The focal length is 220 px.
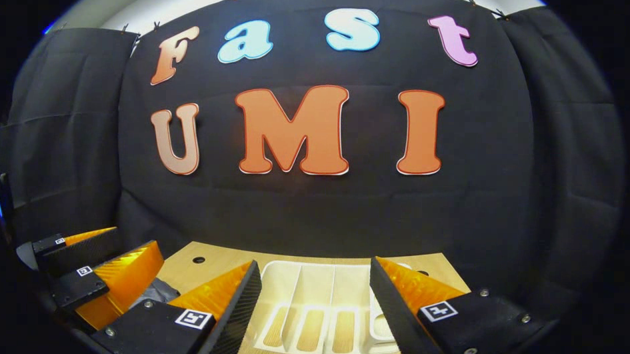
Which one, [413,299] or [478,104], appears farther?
[478,104]

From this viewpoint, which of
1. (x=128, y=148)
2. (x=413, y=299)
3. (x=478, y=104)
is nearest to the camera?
(x=413, y=299)

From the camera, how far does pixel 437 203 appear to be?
0.675 metres

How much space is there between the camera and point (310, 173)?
69.5cm

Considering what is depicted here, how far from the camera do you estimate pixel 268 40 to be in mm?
620

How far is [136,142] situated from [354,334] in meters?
1.162

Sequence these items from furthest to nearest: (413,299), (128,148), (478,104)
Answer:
(128,148) → (478,104) → (413,299)

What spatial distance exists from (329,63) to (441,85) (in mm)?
391

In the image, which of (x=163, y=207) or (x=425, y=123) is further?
(x=163, y=207)

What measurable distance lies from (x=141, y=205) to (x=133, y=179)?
15.2 centimetres

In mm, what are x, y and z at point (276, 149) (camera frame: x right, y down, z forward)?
(-126, -101, 687)

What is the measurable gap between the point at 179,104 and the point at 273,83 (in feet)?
1.365

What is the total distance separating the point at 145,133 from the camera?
72.6 cm

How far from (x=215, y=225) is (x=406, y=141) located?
81.5 centimetres

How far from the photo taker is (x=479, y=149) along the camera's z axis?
61.3cm

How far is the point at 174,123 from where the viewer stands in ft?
2.356

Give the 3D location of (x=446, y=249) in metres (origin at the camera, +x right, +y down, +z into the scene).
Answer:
(0.539, 0.332, 0.712)

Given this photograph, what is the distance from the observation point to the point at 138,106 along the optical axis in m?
0.696

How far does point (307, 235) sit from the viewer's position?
76.6 cm

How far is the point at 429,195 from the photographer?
0.671m

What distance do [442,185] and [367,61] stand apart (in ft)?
1.770

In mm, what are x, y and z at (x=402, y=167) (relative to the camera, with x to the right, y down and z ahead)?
(285, -34, 659)

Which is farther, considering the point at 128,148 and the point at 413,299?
the point at 128,148
